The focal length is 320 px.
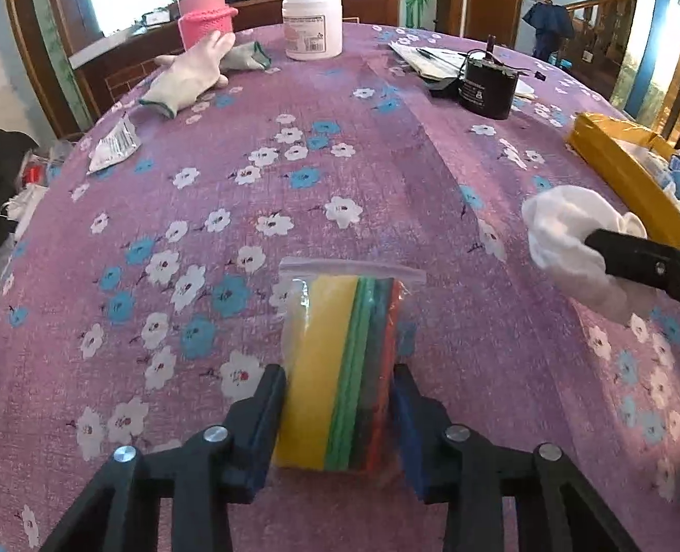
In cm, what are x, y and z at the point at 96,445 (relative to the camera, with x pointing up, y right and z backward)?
(-8.2, -12.0, -10.3)

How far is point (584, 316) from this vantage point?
13.8 centimetres

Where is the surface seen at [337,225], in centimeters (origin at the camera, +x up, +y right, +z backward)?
(2.9, -0.1, -17.9)

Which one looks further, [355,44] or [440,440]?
[355,44]

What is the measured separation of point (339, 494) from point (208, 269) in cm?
12.9

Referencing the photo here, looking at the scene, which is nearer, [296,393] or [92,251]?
[296,393]

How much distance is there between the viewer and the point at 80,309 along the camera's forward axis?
0.487 feet

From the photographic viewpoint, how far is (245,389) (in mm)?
125

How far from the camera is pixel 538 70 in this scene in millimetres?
436

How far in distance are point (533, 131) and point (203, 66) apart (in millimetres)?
385

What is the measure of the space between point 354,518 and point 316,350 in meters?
0.068

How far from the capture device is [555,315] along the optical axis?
139mm

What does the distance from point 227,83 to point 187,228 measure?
26.7 centimetres

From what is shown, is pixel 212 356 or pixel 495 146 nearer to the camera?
pixel 212 356

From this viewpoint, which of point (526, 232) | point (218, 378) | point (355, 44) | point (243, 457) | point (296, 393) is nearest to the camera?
point (243, 457)

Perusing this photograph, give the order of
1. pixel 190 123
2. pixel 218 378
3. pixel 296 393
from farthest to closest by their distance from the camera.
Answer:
pixel 190 123 > pixel 218 378 > pixel 296 393

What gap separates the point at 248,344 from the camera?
0.138 m

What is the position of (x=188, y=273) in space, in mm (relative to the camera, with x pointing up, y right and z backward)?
(2, -84, -162)

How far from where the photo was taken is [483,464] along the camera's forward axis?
6.1cm

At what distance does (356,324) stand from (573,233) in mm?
102

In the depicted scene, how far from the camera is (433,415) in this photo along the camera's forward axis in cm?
8.5

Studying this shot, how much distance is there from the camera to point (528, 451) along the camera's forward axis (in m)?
0.101
